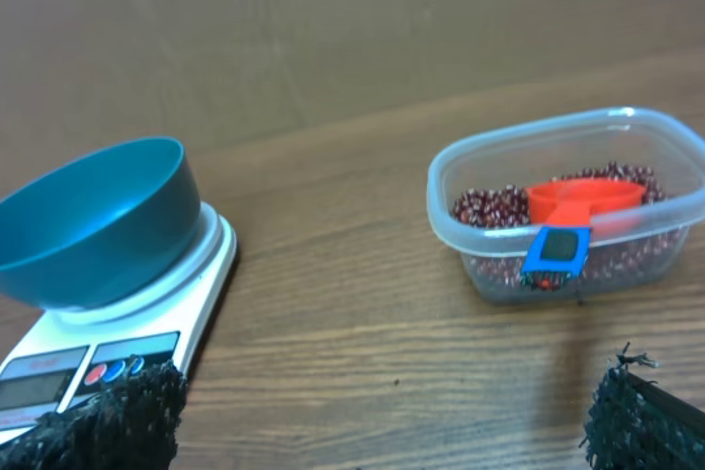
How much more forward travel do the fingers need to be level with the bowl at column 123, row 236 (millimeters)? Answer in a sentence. Looking down the gripper's axis, the fingertips are behind the bowl at column 123, row 236 by 177 mm.
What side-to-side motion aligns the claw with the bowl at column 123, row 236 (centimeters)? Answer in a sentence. The arm's lateral step to align the jaws with the bowl at column 123, row 236 is 17.8 cm left.
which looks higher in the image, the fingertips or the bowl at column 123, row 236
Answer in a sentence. The bowl at column 123, row 236 is higher in the image.
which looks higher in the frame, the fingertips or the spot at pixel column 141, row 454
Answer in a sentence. In the frame, the fingertips appear higher than the spot at pixel column 141, row 454.
